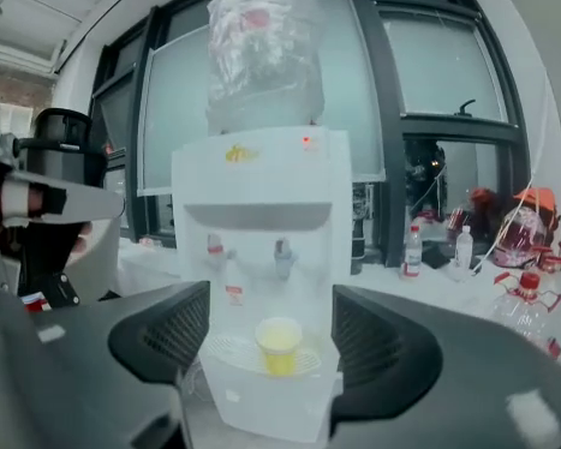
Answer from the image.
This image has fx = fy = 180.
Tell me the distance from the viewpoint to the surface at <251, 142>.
It's about 23.9 centimetres away.
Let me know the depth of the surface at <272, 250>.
Roughly 30.2 centimetres.
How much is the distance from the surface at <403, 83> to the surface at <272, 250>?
They're about 107.2 centimetres apart.
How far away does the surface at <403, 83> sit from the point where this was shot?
Its depth is about 67.8 centimetres.
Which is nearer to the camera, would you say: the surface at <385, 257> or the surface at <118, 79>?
The surface at <385, 257> is closer.
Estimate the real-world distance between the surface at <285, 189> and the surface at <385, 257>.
Straight line: 78.9 centimetres.
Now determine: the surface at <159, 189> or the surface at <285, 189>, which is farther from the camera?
That's the surface at <159, 189>.
